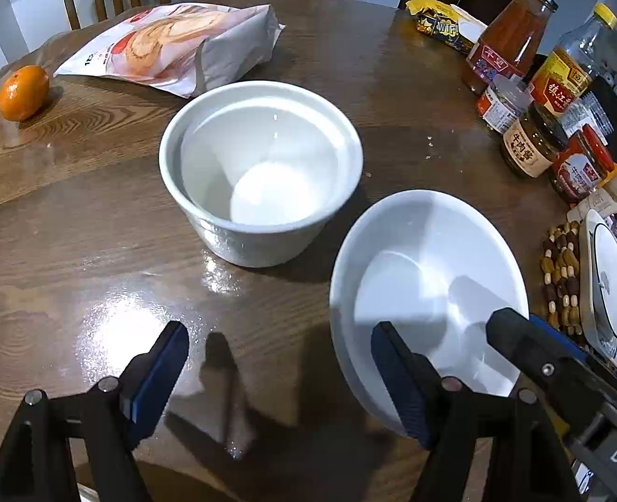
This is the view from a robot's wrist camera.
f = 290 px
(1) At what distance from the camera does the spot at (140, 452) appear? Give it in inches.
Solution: 4.1 inches
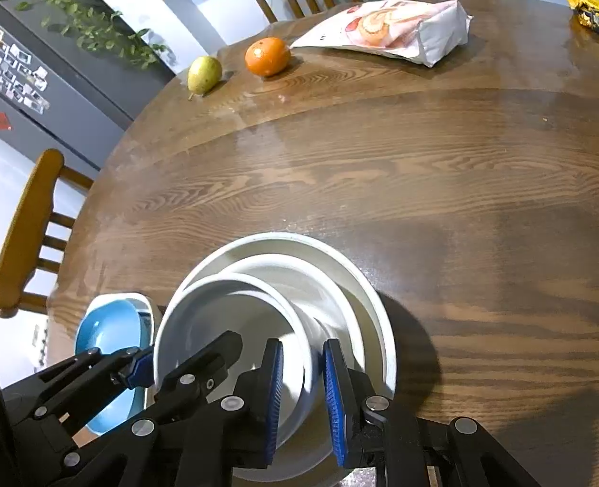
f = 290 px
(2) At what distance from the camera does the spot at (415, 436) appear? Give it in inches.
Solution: 2.3 inches
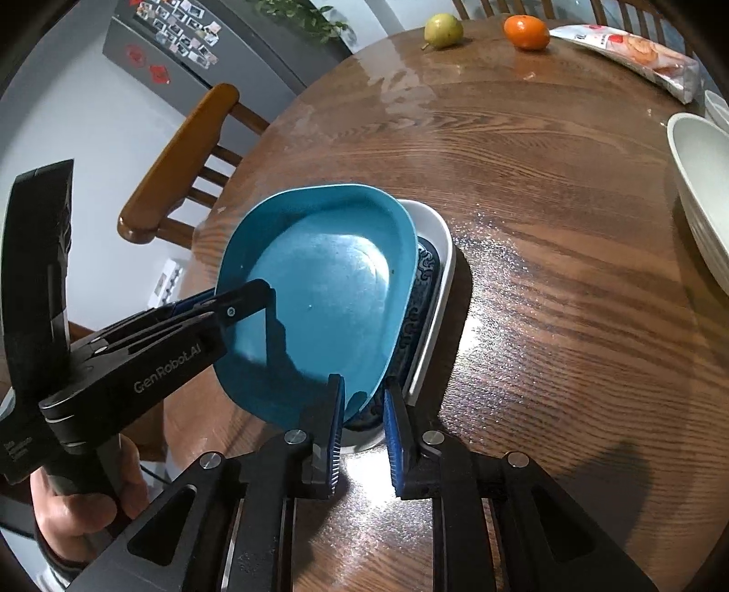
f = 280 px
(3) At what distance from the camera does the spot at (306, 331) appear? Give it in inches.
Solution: 6.2 inches
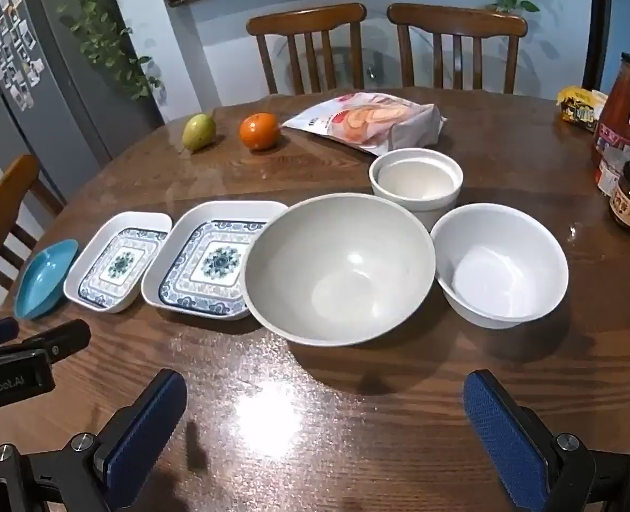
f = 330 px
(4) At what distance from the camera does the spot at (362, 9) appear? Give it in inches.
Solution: 35.7 inches
